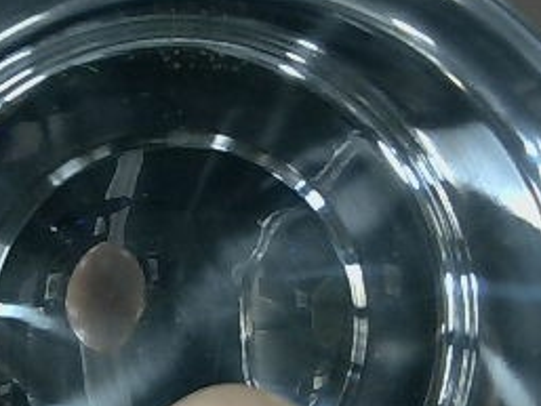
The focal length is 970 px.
Q1. In this picture, how far from the camera is point column 314, row 83?
A1. 30.8 cm

Q2. Camera-to-point column 333, row 209 range?
A2. 33.3 cm

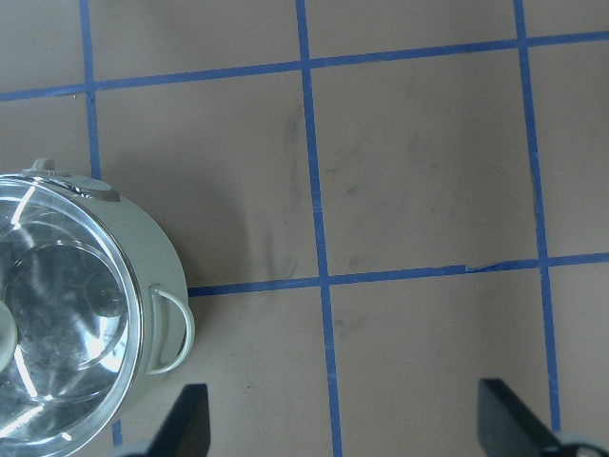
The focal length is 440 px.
Q3. In this picture, how far from the camera is point column 244, row 164?
A3. 48.1 cm

Q4. Camera-to-point column 429, row 351 range?
A4. 47.4 cm

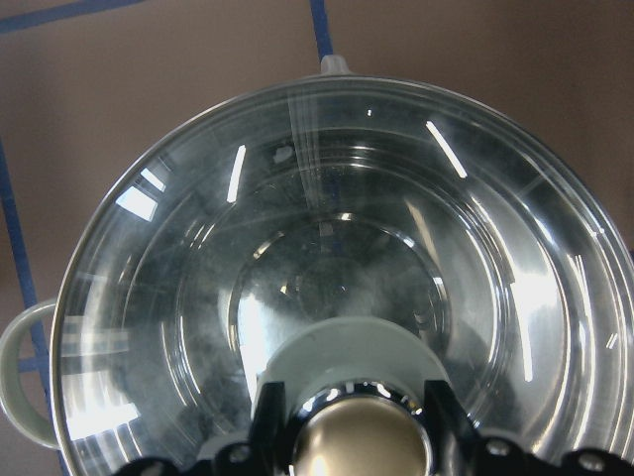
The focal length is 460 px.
Q5. In this picture, how far from the camera is point column 551, row 90?
A5. 30.4 cm

Q6. Camera-to-point column 145, row 286 range?
A6. 22.2 cm

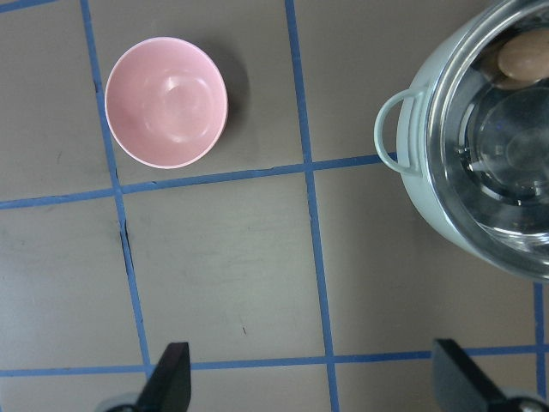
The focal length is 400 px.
Q7. In this picture, how far from the camera is point column 47, row 367?
A7. 54.2 cm

Q8. Camera-to-point column 233, row 21 range?
A8. 44.4 cm

